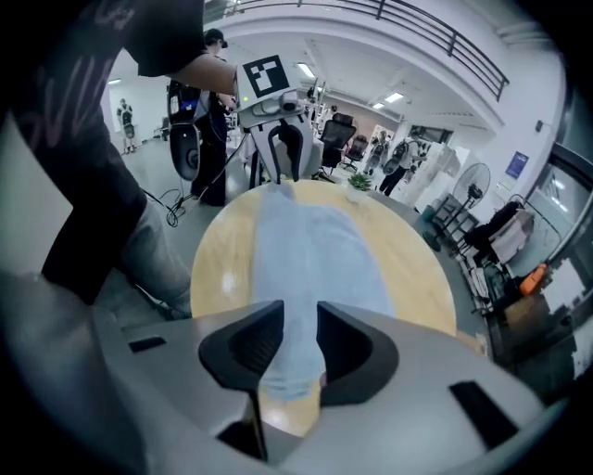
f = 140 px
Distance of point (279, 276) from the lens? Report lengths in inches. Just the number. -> 7.8
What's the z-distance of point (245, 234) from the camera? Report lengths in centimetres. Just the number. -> 23.6
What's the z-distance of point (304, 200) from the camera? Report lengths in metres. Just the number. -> 0.347
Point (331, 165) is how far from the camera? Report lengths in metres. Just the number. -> 1.781
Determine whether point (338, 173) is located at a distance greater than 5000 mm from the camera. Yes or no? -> No.
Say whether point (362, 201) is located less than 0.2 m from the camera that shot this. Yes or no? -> No.
